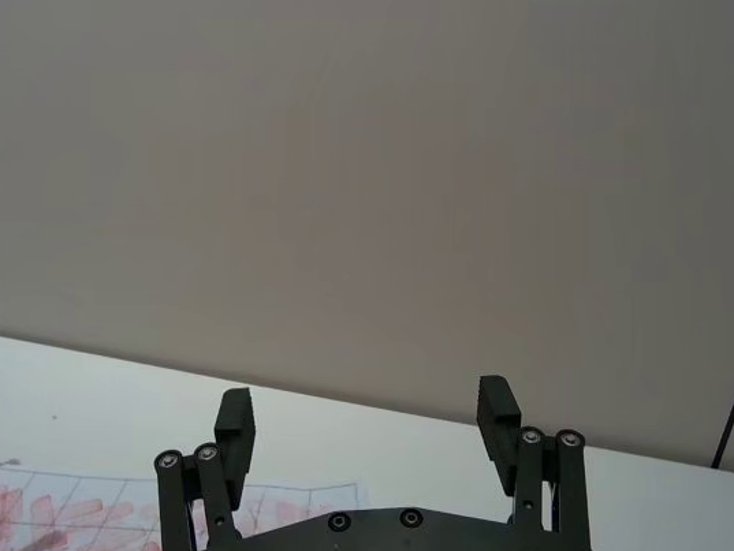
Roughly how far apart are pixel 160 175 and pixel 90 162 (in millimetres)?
67

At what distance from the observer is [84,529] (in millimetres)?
336

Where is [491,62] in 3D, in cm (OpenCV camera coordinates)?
(7.4, -12.8, 31.9)

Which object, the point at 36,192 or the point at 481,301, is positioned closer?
the point at 481,301

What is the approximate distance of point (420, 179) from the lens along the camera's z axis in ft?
1.189

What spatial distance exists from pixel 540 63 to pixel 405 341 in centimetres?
21.7

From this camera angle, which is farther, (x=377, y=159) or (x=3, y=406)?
(x=3, y=406)

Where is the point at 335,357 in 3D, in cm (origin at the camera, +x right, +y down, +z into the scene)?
(-2.6, 6.7, 44.3)

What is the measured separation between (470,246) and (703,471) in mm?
233

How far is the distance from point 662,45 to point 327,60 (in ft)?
0.641

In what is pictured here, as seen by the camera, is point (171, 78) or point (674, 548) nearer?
point (674, 548)

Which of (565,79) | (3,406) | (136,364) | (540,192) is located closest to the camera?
(565,79)

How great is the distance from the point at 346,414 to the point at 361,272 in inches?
4.74

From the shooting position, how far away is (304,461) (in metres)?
0.393

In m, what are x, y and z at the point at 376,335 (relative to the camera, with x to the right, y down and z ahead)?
(0.007, 0.047, 0.424)

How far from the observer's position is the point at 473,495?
0.372m

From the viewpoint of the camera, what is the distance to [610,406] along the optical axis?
395mm

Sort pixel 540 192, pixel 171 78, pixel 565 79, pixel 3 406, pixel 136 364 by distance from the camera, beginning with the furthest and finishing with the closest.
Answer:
pixel 136 364
pixel 3 406
pixel 171 78
pixel 540 192
pixel 565 79

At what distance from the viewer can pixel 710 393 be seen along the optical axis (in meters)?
0.369

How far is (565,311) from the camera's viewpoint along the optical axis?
14.69 inches

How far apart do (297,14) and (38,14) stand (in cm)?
20.8

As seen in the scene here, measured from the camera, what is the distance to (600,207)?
0.338 metres

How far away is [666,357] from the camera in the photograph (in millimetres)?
367
